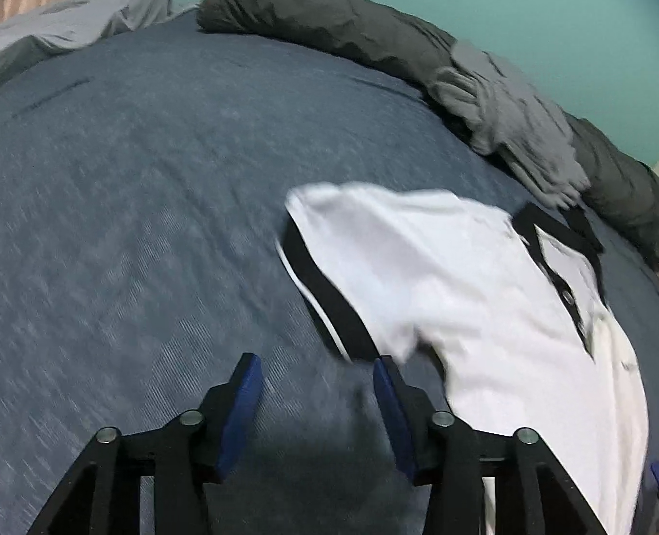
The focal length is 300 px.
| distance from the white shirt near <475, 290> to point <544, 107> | 0.780 m. |
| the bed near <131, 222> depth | 0.167 m. |
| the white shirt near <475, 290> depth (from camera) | 0.197 m. |
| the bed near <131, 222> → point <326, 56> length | 0.615 m. |
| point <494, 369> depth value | 0.169 m. |
